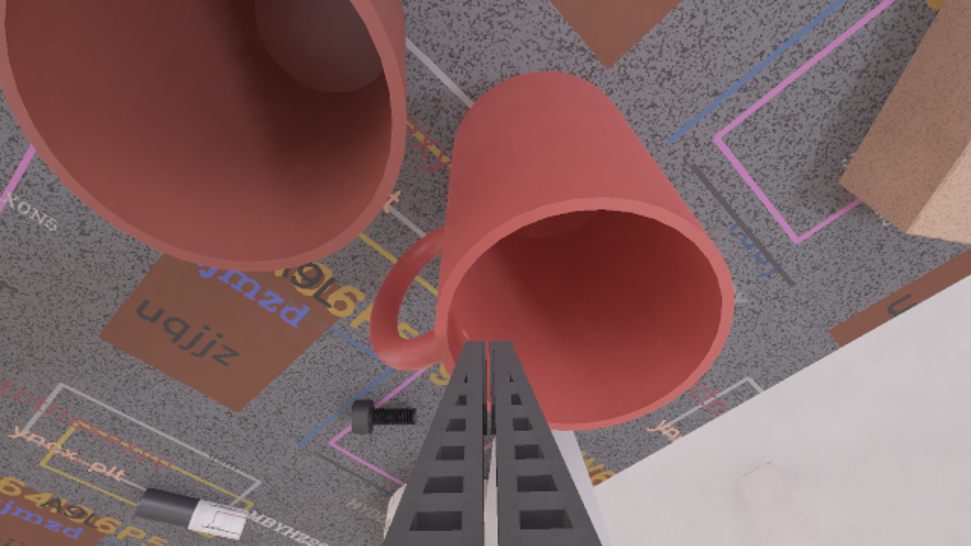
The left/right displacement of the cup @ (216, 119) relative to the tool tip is 3.3 in to the left.
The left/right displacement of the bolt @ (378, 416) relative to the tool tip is 2.4 in to the left.
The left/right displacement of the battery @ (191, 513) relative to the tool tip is 7.4 in to the left.
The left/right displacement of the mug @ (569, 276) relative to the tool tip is 1.3 in to the right.
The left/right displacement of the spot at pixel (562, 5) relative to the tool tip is 1.1 in to the right.
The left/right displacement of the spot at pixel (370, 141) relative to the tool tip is 1.3 in to the left.
